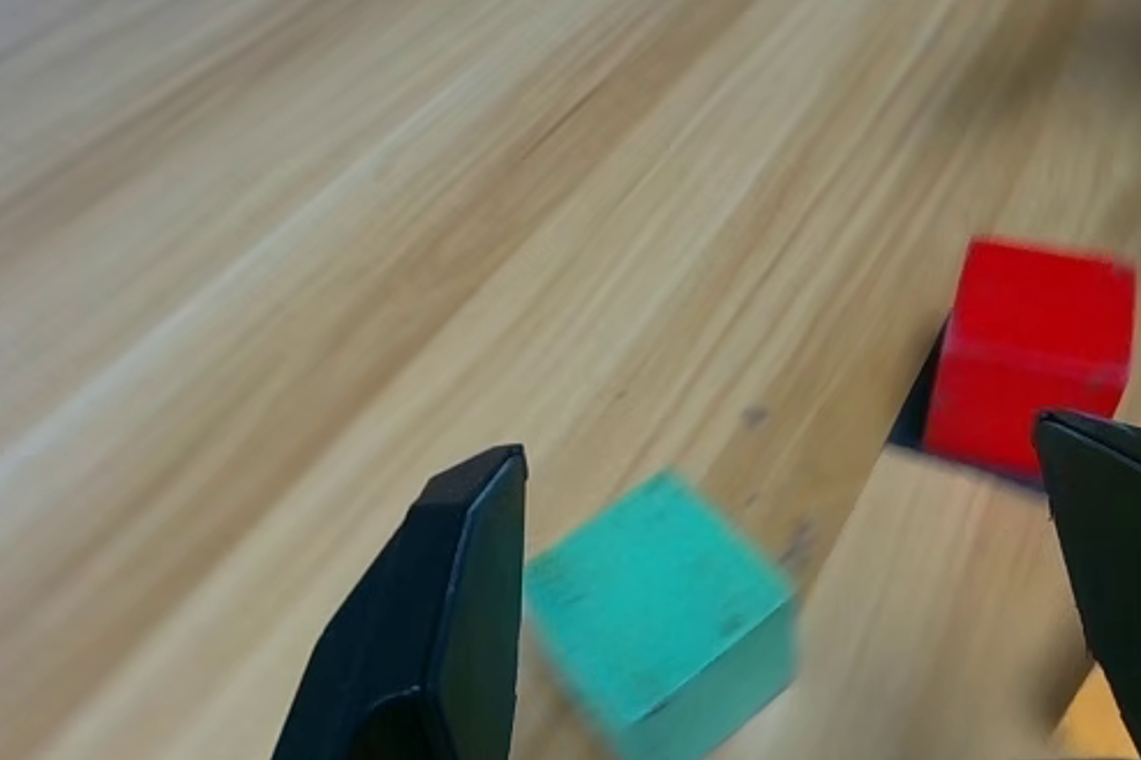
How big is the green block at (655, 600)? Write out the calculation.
Real span ≈ 5.4 cm
Edges: (596, 517), (742, 722)
Span in pixels = sqrt((742 - 596)^2 + (722 - 517)^2) = 252 px
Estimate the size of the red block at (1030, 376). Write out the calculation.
Real span ≈ 5.5 cm
Edges: (1006, 472), (1061, 253)
Span in pixels = sqrt((1061 - 1006)^2 + (472 - 253)^2) = 226 px
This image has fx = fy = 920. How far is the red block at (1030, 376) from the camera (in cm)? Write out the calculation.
Distance from the camera = focal length * real span / span in pixels = 920 * 5.5 / 226 = 22.4 cm
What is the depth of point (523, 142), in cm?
34.6
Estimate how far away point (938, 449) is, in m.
0.239
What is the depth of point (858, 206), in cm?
30.7
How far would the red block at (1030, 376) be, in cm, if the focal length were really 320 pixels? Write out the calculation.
Distance from the camera = focal length * real span / span in pixels = 320 * 5.5 / 226 = 7.8 cm
